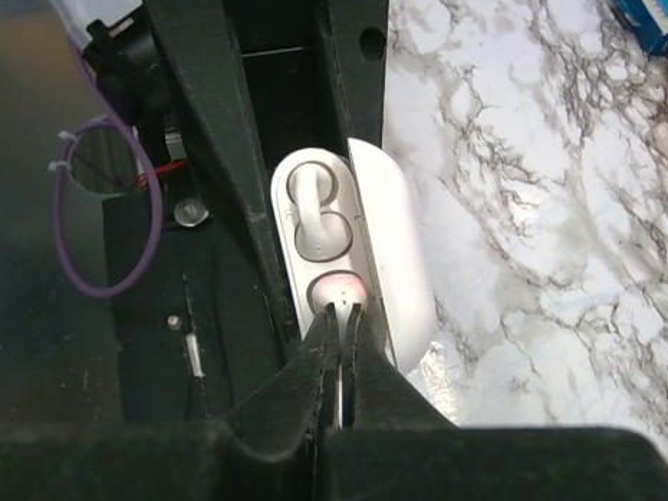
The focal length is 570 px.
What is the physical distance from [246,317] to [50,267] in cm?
17.8

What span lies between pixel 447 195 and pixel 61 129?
14.80 inches

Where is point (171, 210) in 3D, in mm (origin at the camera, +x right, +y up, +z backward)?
(-142, 35, -507)

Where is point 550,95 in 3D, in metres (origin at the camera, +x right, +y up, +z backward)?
(0.215, 0.154, -0.545)

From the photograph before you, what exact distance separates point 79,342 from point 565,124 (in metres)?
0.474

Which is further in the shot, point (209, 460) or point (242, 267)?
point (242, 267)

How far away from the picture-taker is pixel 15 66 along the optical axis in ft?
1.966

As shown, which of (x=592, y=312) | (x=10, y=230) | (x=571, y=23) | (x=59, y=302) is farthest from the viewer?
(x=571, y=23)

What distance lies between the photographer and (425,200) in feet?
1.650

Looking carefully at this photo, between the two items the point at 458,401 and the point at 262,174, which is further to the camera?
the point at 458,401

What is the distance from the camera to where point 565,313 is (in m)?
0.448

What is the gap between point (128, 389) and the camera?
44.5cm

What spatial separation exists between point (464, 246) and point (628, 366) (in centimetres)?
16.1

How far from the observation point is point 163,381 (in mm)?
446

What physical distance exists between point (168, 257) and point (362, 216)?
14.81 inches

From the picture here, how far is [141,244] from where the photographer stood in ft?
1.628

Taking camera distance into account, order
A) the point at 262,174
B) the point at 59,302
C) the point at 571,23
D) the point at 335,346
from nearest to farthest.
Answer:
1. the point at 335,346
2. the point at 262,174
3. the point at 59,302
4. the point at 571,23

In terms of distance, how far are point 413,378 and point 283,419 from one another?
36.8 cm

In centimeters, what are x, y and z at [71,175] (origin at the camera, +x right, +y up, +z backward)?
(-24.2, 6.9, -53.5)

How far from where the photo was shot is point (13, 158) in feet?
1.797

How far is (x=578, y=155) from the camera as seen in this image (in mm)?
513

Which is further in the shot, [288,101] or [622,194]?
[622,194]

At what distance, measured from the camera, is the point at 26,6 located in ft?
2.091
